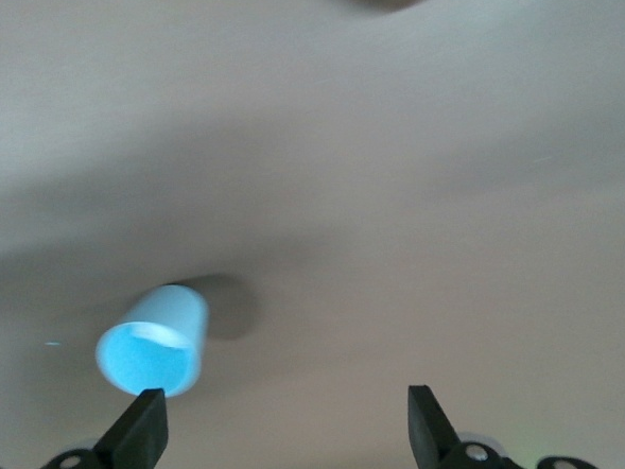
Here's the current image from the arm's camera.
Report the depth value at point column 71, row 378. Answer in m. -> 0.433 meters
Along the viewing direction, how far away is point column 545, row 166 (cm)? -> 36.1 centimeters
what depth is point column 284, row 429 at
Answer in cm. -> 47.2 centimeters
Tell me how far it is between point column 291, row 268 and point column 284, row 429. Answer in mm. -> 208 millimeters
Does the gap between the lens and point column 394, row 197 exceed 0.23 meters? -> Yes
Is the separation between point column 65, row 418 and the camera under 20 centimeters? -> No
